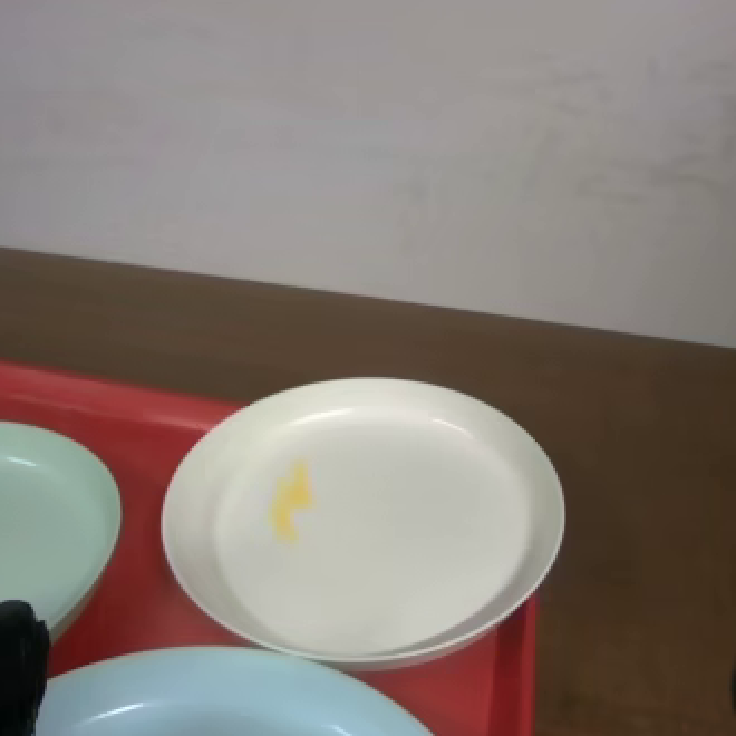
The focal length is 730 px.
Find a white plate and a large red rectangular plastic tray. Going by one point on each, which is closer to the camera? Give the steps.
White plate: pixel (364, 514), depth ≈ 35.8 cm
Large red rectangular plastic tray: pixel (465, 692), depth ≈ 28.3 cm
Depths: 28.3 < 35.8
Closer to the camera: large red rectangular plastic tray
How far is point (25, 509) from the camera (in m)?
0.353
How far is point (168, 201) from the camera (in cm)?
63.1
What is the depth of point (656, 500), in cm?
41.1
